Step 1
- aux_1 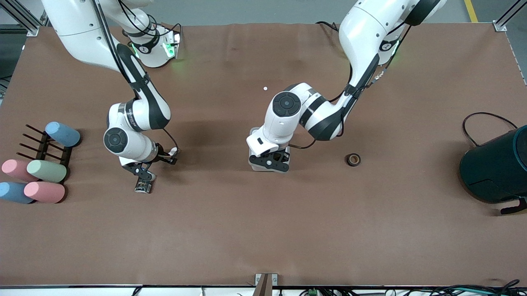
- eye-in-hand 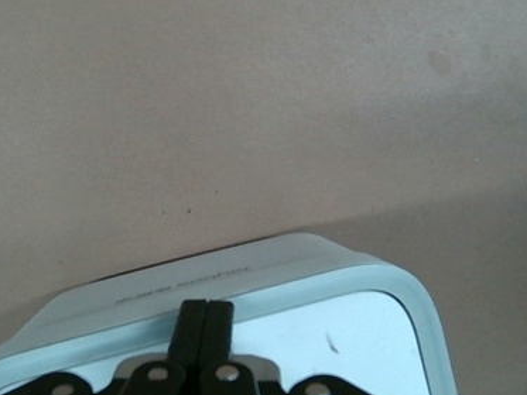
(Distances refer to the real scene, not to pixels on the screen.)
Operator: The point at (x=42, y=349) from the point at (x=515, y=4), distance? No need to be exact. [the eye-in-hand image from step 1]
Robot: 11 inches
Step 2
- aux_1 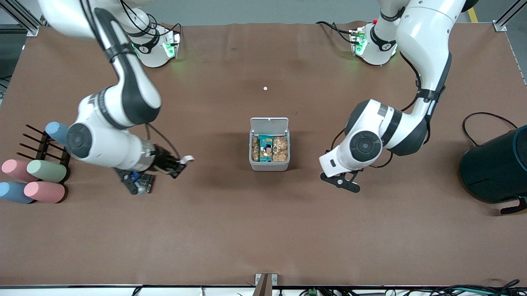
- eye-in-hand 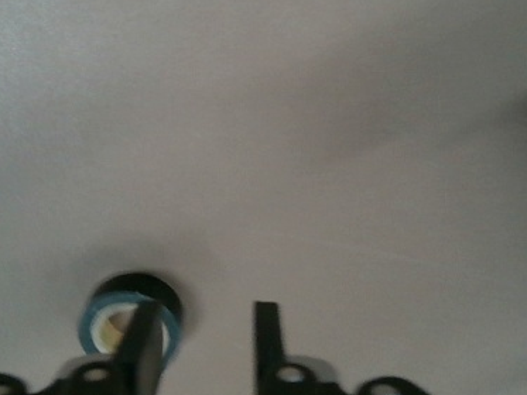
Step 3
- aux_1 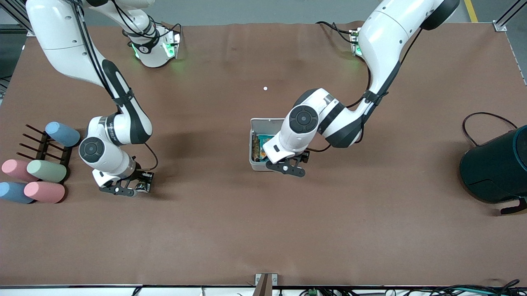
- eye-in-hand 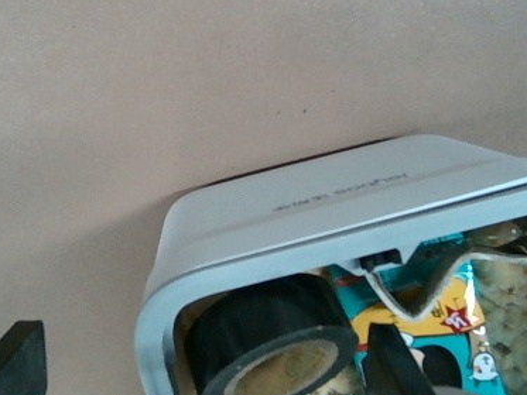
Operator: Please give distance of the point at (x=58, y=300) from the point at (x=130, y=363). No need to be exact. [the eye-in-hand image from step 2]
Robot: 7 inches
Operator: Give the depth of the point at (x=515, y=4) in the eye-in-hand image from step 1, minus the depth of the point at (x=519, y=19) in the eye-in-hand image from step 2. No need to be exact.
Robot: 2 inches
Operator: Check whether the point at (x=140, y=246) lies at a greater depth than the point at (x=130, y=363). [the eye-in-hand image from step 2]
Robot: yes
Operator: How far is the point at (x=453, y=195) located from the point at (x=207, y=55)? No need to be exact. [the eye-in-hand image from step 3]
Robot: 5 inches
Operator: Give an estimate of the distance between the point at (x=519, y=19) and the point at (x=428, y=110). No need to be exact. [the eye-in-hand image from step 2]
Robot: 2 inches
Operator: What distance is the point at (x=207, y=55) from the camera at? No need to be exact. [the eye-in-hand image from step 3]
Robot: 10 inches
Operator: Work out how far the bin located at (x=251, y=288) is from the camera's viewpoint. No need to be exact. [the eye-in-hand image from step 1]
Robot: 7 inches
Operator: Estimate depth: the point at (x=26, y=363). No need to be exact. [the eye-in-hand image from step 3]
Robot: 6 inches
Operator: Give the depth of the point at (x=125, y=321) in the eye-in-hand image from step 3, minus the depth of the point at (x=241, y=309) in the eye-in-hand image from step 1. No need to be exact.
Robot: 5 inches
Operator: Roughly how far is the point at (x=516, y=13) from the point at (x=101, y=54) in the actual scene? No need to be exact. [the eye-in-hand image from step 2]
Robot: 7 inches
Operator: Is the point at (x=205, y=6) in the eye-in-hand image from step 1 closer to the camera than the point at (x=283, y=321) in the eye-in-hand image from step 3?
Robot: no
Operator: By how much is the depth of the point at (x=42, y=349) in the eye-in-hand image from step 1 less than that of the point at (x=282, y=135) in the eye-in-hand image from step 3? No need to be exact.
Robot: 4 inches
